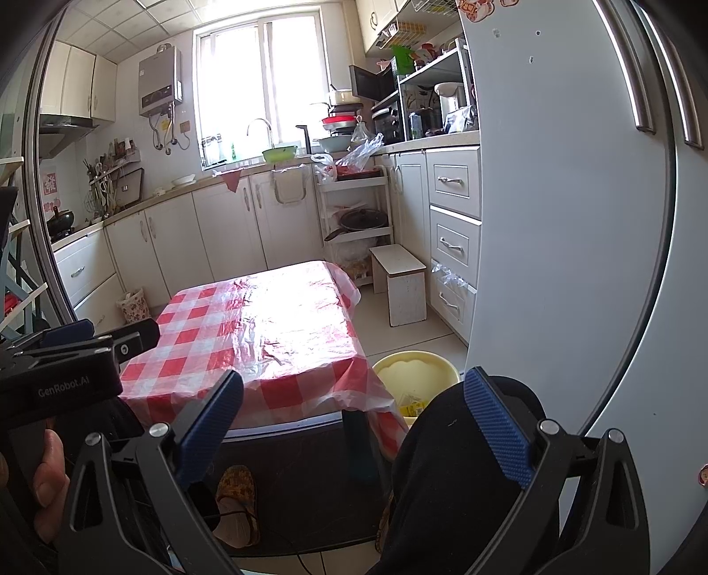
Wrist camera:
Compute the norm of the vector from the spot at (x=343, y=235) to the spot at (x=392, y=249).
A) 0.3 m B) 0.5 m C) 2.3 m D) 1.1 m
A) 0.3 m
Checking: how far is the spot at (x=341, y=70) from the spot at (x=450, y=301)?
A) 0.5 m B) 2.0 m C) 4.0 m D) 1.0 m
B) 2.0 m
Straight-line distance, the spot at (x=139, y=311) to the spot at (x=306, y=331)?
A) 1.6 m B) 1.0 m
A) 1.6 m
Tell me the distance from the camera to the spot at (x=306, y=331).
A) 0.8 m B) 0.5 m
B) 0.5 m
